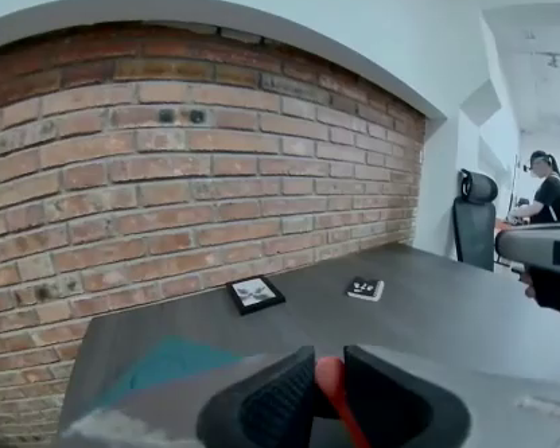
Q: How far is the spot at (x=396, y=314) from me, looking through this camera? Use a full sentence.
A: The range from the camera to the spot at (x=396, y=314) is 37.3 centimetres.
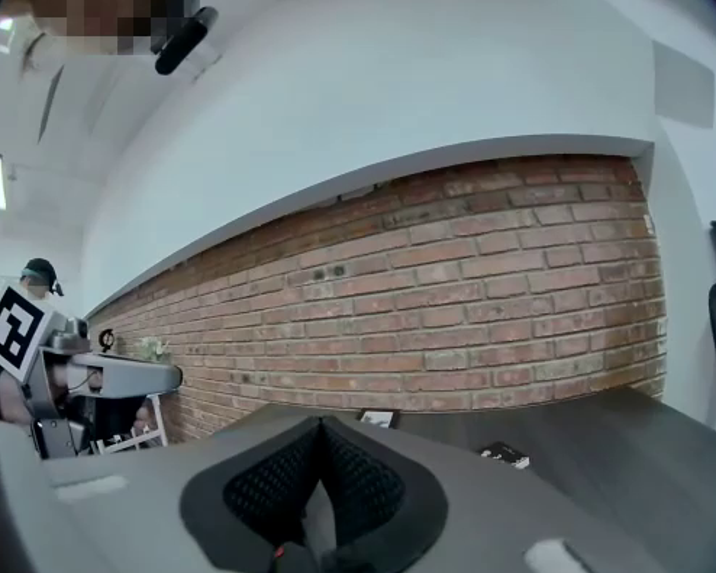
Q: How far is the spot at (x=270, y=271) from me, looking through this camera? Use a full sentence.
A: The range from the camera to the spot at (x=270, y=271) is 74.1 centimetres.
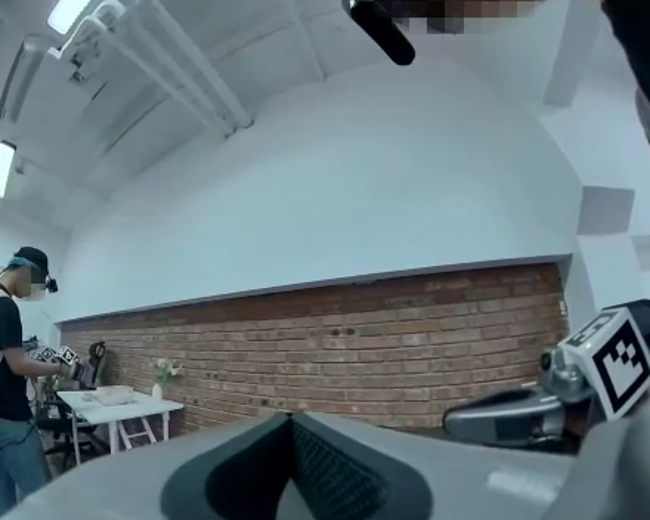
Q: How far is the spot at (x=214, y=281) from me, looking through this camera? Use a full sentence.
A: The range from the camera to the spot at (x=214, y=281) is 113.0 centimetres.
